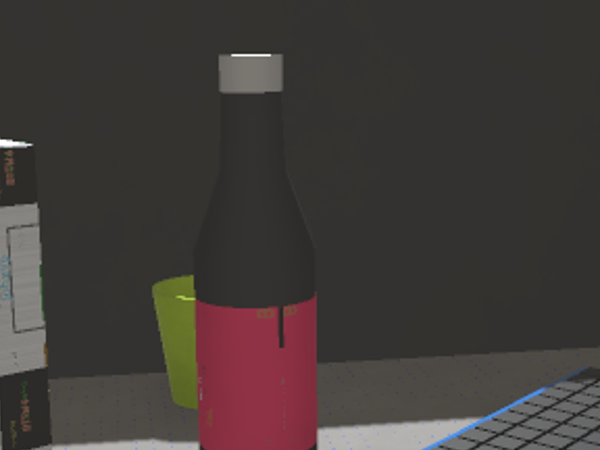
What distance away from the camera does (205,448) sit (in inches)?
21.16

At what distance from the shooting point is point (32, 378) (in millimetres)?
570

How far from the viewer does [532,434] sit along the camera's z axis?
620 millimetres

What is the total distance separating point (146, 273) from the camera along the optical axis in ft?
3.290

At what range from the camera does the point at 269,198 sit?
0.514 m

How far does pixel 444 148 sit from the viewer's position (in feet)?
3.386

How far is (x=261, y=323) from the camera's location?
1.681ft
